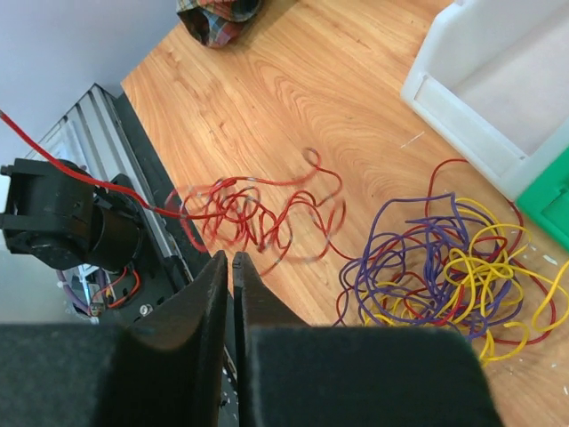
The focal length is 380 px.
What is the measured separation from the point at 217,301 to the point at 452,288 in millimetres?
200

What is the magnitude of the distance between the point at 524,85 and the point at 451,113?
0.074 meters

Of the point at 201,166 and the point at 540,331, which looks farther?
the point at 201,166

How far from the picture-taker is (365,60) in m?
0.381

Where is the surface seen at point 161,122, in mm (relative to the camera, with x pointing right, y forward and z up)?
(-161, 485, 119)

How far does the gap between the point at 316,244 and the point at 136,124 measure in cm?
34.5

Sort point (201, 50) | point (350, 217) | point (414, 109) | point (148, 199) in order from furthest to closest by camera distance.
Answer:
point (201, 50), point (148, 199), point (350, 217), point (414, 109)

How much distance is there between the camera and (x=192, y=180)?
0.427 m

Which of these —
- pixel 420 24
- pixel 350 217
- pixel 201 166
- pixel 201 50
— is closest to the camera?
pixel 350 217

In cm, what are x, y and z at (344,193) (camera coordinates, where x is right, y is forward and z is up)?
(5.2, 34.5, 1.8)

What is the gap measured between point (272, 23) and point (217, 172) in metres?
0.195

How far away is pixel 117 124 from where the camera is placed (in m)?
0.553

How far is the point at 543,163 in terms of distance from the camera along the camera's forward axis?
239 mm

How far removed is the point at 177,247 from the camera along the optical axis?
16.75 inches

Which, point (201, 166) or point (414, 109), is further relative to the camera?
point (201, 166)

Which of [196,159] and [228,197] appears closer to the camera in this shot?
[228,197]

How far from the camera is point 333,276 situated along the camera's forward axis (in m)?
0.324

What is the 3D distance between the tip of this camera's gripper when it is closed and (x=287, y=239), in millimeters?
207

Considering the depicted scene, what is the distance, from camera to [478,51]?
0.309 m

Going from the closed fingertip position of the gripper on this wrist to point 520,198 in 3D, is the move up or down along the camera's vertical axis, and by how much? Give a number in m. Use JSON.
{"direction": "up", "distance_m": 0.028}

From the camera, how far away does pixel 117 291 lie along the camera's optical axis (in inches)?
16.08

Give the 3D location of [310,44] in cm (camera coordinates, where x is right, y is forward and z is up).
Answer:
(2.8, 41.7, 18.3)

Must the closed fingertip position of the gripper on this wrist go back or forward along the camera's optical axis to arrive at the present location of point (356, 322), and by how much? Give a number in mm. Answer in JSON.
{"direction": "forward", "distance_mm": 157}

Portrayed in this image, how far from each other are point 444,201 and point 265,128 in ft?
0.633

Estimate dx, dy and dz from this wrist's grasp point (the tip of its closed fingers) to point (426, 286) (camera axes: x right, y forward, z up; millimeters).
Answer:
(116, 122, -31)

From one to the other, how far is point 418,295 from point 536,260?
0.079 metres

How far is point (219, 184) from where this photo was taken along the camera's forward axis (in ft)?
1.340
